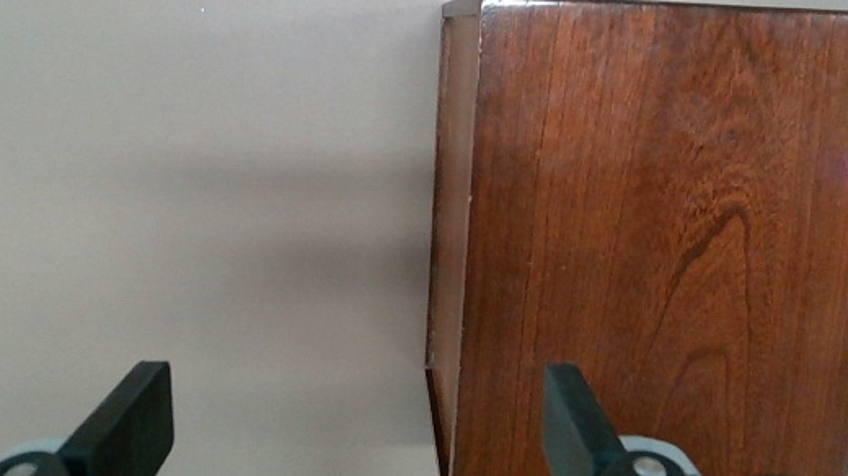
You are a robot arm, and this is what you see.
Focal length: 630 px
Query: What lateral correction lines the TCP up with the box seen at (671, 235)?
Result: 16.8 centimeters right
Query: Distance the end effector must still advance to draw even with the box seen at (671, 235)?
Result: 20.1 centimeters
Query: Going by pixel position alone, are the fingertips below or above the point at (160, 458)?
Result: above
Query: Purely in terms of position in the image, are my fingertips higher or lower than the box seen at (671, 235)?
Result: lower
